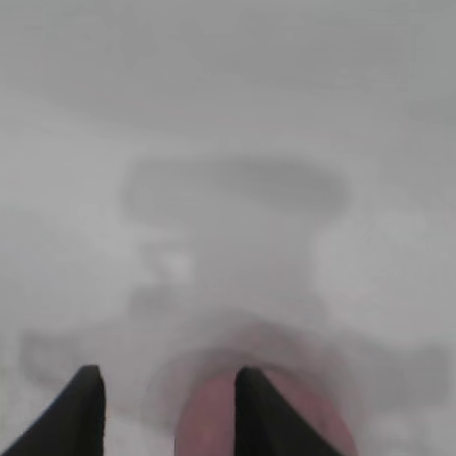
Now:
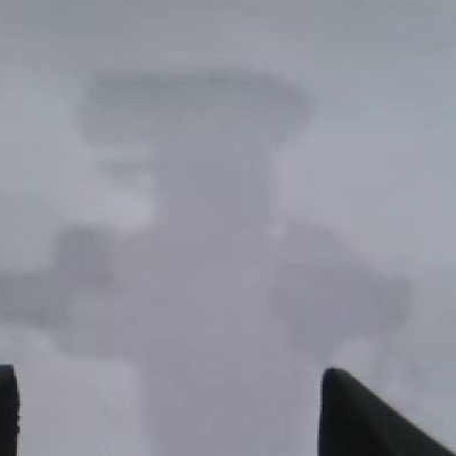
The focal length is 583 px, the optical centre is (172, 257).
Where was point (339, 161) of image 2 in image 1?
out of view
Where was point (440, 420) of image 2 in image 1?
out of view
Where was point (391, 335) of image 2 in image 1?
out of view
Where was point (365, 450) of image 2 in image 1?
on the gripper
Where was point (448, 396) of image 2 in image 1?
out of view
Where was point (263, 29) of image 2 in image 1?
out of view
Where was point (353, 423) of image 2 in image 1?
on the gripper
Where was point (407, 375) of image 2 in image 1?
out of view
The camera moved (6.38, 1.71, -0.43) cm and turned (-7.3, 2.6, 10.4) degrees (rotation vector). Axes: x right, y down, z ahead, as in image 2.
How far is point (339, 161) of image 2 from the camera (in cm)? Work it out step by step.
Match in image 1: out of view, so can't triangulate
Estimated depth ≈ 21.0 cm
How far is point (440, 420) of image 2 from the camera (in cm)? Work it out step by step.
Match in image 1: out of view, so can't triangulate
Estimated depth ≈ 22.6 cm
